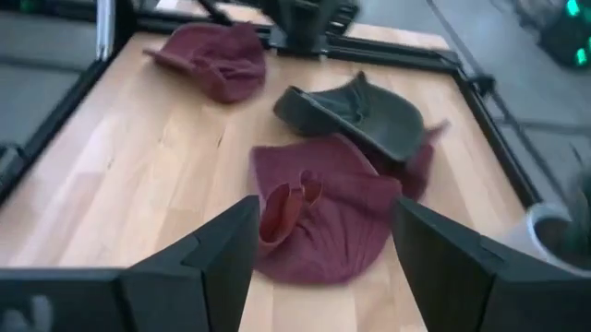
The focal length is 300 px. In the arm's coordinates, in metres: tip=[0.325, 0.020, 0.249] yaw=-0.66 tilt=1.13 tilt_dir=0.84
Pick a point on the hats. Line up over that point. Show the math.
Hats: pixel (323, 268)
Going straight down, the gripper lands: below the image
Error right in the image ~ 0.059 m
Error up in the image ~ 0.094 m
Image right, in the arm's axes = (cos(yaw), sin(yaw)) = (cos(-0.66), sin(-0.66)) = (0.790, -0.613)
Image up, in the arm's axes = (-sin(yaw), cos(yaw)) = (0.613, 0.790)
Move = error right * image right + error up * image up = 0.059 * (0.790, -0.613) + 0.094 * (0.613, 0.790) = (0.104, 0.038) m
New position = tip + move = (0.325, 0.020) + (0.104, 0.038) = (0.429, 0.058) m
Length of the move = sqrt(0.104**2 + 0.038**2) = 0.111 m
Lined up before moving (within 0.02 m)? 0.111 >= 0.02, so no
